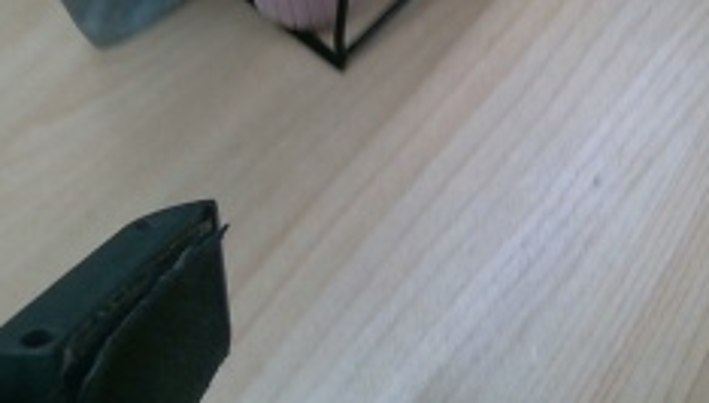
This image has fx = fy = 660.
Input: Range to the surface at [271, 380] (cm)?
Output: 19
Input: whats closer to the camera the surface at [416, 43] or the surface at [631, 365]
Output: surface at [631, 365]
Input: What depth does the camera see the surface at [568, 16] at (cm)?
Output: 21
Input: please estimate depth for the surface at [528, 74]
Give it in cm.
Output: 21
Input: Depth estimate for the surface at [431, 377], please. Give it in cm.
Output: 18
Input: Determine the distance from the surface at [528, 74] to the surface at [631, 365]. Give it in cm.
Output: 10
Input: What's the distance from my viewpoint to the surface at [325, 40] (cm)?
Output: 23
